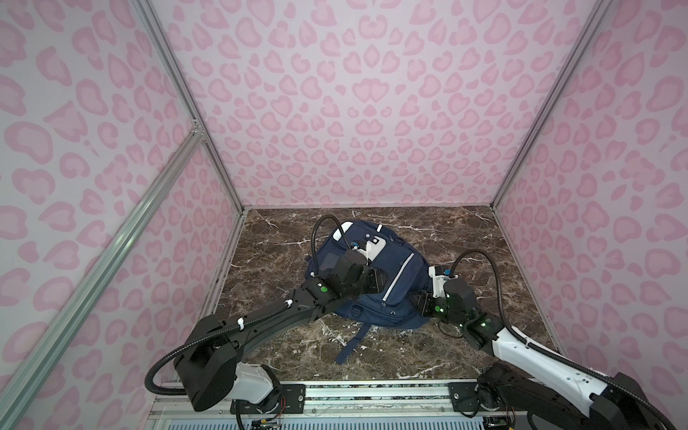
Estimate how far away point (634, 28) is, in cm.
64.9
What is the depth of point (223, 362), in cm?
40.1
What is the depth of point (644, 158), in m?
0.64
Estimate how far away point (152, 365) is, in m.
0.38
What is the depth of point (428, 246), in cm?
108.8
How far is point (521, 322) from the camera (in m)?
0.89
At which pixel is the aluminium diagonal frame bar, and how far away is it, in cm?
(84, 293), 53.3 cm
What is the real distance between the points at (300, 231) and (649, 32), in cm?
115.2
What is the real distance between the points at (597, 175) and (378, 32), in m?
0.74
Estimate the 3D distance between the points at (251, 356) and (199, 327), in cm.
45.3
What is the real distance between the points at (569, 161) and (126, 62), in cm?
128.5
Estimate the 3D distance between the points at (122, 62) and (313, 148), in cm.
57.2
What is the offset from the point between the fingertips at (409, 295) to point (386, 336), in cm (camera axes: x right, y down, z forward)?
-6.9, 13.9, 2.9
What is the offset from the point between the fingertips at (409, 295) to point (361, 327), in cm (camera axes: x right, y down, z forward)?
-14.9, 11.7, 4.7
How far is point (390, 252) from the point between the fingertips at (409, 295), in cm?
19.8
